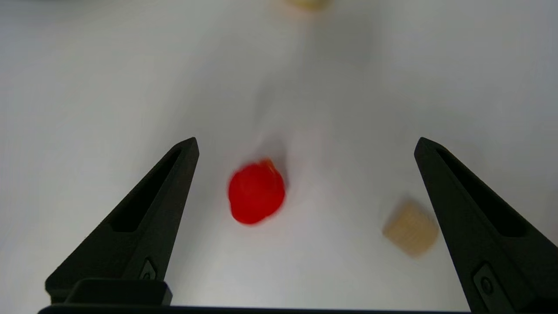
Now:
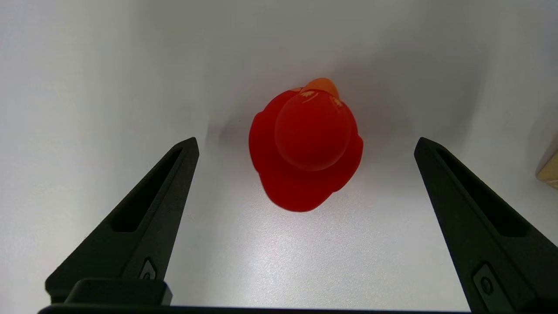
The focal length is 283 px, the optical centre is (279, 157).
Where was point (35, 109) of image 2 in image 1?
[96, 163]
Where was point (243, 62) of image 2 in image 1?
[225, 160]
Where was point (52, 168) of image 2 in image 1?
[91, 200]
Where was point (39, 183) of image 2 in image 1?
[79, 209]
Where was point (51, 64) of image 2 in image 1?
[115, 140]
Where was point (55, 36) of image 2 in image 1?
[124, 127]
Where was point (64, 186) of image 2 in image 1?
[95, 213]
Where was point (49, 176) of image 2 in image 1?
[87, 205]
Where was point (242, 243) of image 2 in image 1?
[198, 272]
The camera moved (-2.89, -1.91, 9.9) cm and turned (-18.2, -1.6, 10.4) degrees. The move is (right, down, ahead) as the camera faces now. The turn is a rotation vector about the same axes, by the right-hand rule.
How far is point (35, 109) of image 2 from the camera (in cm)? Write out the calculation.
In image 1: (96, 163)
Lens distortion: small
Without the rotation = (96, 163) rotated by (18.2, 1.6, -10.4) degrees = (98, 105)
Shift in x = 98 − 35 = 63 px
Pixels from centre = 98 − 279 = -181 px
Depth = (focal length × move right − pixels from centre × move ahead) ÷ shift = (283 × (-2.89) − (-181) × 9.9) ÷ 63 = (-817.87 − (-1791.9)) ÷ 63 = 974.03 ÷ 63 = 15.5 cm
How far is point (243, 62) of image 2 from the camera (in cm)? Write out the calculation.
In image 1: (225, 160)
Lens distortion: small
Without the rotation = (225, 160) rotated by (18.2, 1.6, -10.4) degrees = (224, 78)
Shift in x = 224 − 243 = -19 px
Pixels from centre = 224 − 279 = -55 px
Depth = (focal length × move right − pixels from centre × move ahead) ÷ shift = (283 × (-2.89) − (-55) × 9.9) ÷ (-19) = (-817.87 − (-544.5)) ÷ (-19) = -273.37 ÷ (-19) = 14.4 cm
